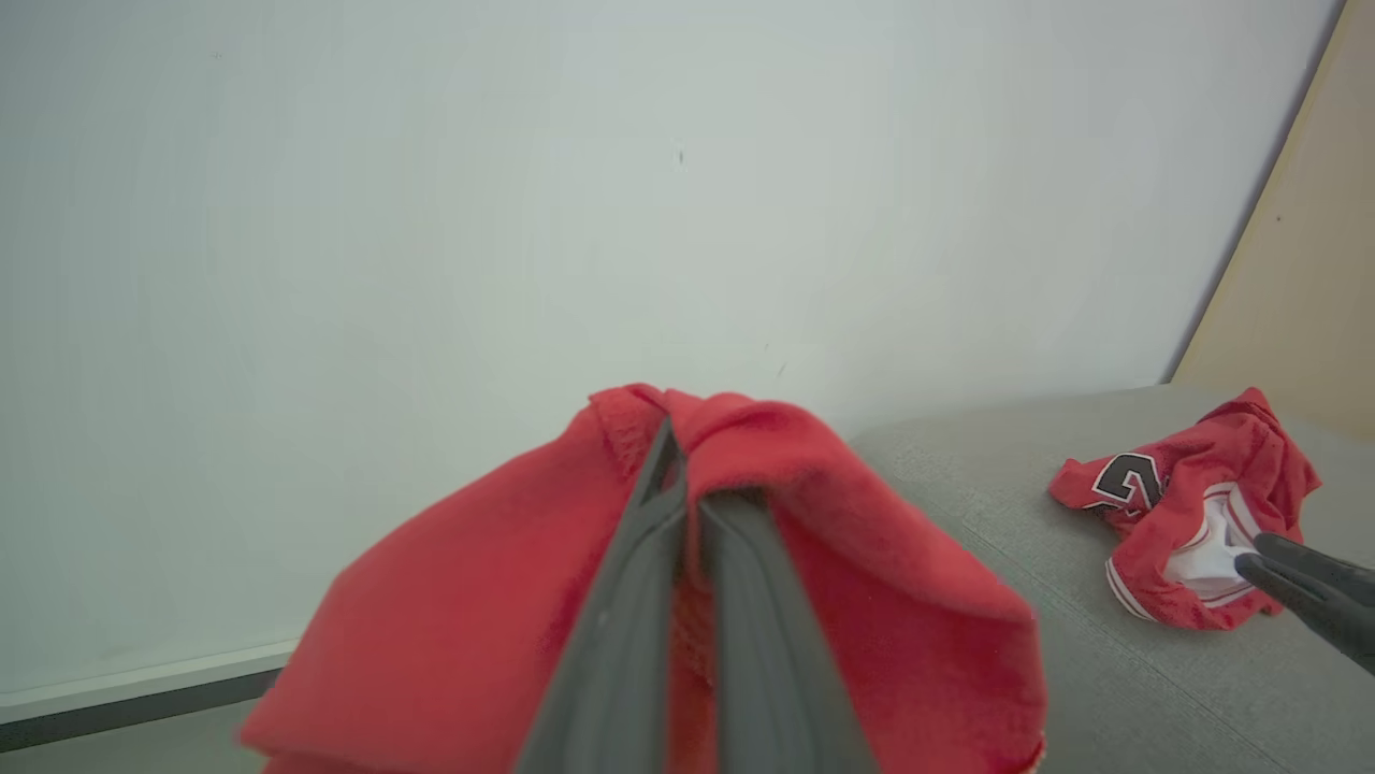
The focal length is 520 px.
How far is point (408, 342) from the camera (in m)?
0.462
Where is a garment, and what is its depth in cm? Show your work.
Location: (1210, 487)
Opposite edges: (1166, 439), (1239, 624)
Span in pixels = √((1239 − 1166)² + (624 − 439)²) = 199 px
True span ≈ 14.4 cm
Depth = focal length × true span / span in pixels = 520 × 14.4 / 199 = 37.6 cm
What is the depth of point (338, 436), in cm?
46.9
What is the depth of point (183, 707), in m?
0.486
